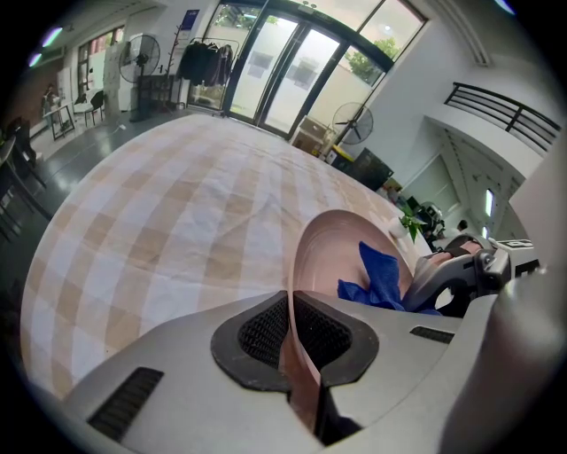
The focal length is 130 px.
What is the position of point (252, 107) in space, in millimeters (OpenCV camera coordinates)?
(-725, -2426, 2180)

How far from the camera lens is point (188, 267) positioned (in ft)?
0.308

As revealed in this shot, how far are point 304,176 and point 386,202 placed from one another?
0.502m

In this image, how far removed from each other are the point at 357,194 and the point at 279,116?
295.0cm

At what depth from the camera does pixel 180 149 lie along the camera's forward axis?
0.528ft

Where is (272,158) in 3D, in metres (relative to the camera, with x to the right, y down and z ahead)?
(-0.034, -0.145, 0.268)

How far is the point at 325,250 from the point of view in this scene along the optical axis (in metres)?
0.153

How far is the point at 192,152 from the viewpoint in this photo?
6.66 inches

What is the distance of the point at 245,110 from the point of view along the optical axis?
7.261 ft

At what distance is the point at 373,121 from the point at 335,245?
3267 mm

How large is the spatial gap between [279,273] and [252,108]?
10.822ft

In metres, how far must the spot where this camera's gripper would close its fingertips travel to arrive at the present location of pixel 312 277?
0.031

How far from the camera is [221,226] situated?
130 mm

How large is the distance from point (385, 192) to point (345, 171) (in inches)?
37.78

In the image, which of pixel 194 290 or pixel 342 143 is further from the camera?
pixel 342 143

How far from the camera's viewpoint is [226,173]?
17.7cm

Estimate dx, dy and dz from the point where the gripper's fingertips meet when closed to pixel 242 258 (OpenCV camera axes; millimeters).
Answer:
(-51, -23, 12)

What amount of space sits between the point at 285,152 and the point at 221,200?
9.60 inches

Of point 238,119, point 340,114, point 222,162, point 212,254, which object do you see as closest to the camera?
point 212,254

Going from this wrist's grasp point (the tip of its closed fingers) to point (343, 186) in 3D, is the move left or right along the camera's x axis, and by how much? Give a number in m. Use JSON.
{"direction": "right", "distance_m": 0.149}

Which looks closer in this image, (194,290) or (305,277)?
(194,290)

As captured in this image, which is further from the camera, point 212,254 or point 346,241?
point 346,241

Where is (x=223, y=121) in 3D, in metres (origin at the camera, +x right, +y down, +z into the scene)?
(-0.175, -0.286, 0.290)

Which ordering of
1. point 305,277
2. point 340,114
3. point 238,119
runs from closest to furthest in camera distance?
point 305,277
point 340,114
point 238,119

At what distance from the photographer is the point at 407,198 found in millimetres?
3306

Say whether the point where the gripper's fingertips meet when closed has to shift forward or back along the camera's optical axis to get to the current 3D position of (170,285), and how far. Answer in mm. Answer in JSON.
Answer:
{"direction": "back", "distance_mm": 31}

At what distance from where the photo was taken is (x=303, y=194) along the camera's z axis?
0.771ft
